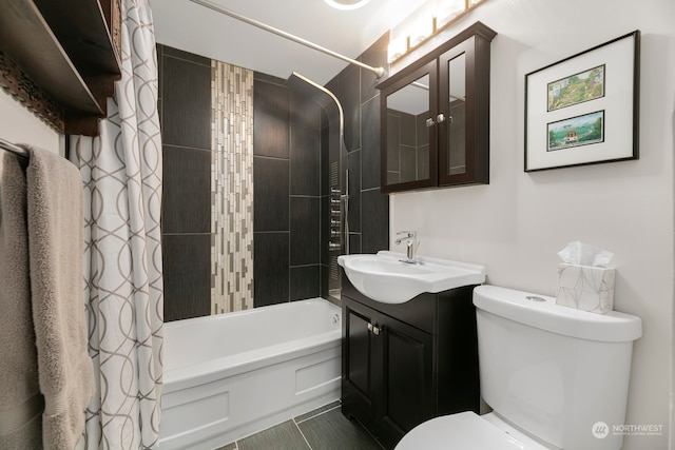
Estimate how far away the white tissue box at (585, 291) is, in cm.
85.0
